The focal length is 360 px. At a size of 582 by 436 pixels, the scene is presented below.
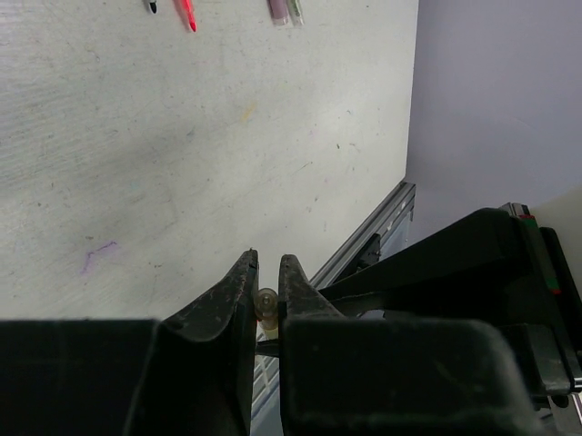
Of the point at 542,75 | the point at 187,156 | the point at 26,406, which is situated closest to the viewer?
the point at 26,406

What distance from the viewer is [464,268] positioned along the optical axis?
13.5 cm

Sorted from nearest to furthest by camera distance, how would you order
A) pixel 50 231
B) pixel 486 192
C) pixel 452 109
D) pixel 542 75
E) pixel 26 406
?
pixel 26 406 < pixel 50 231 < pixel 542 75 < pixel 452 109 < pixel 486 192

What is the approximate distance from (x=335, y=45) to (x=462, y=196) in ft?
1.53

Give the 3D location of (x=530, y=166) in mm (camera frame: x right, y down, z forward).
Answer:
(429, -95, 615)

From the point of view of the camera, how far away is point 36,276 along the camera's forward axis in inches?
7.45

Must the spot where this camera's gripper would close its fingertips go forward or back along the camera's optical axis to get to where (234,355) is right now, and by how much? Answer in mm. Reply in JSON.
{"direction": "back", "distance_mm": 68}

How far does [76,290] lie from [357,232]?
0.44m

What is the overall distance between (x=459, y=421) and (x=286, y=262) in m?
0.10

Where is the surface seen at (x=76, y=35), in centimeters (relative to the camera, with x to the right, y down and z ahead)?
(-10.4, -9.4, 17.8)

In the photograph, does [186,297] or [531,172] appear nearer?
[186,297]

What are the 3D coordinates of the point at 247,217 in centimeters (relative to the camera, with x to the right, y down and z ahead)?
(-3.3, -0.4, 32.7)

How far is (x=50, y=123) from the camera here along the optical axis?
178 millimetres

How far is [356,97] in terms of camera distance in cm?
45.0

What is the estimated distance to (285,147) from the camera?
0.35 m

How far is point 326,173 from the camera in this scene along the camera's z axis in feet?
1.42

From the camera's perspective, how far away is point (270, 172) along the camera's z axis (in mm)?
339

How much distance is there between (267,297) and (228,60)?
0.655 ft

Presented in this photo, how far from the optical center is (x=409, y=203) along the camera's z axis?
2.503ft

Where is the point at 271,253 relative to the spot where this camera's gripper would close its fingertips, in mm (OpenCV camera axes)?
(-8, 17, 226)

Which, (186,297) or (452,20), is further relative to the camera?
(452,20)

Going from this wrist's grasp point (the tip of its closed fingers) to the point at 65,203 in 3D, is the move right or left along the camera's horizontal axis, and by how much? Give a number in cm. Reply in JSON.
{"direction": "left", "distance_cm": 11.4}

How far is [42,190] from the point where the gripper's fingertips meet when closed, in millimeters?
127

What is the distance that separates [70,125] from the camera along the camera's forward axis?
18.5cm

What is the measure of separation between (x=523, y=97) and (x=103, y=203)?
2.097 ft

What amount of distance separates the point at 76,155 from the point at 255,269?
133 millimetres

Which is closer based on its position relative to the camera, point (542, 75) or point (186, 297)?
point (186, 297)
